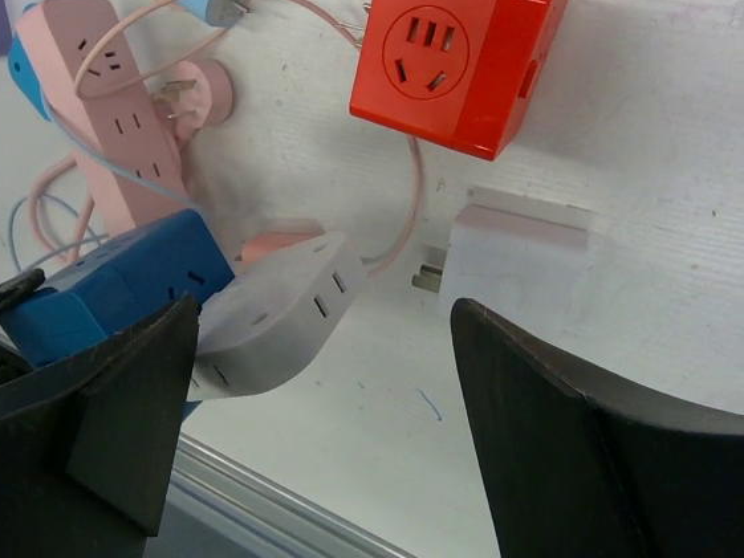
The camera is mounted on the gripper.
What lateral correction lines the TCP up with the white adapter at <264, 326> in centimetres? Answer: 1.7 to the left
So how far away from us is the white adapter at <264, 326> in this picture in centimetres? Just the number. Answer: 14.3
